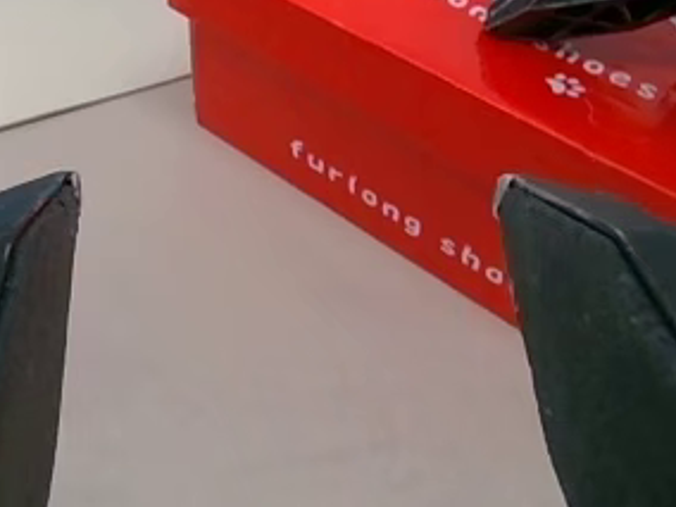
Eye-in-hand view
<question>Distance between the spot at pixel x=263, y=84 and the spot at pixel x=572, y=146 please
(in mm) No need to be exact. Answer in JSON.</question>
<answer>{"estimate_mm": 115}</answer>
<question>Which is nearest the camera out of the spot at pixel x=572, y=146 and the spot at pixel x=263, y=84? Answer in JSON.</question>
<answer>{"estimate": "spot at pixel x=572, y=146"}</answer>
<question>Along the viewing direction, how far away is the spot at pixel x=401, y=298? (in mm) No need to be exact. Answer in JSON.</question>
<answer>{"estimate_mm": 325}</answer>
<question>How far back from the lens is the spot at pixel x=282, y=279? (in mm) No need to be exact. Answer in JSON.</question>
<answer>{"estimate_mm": 324}</answer>
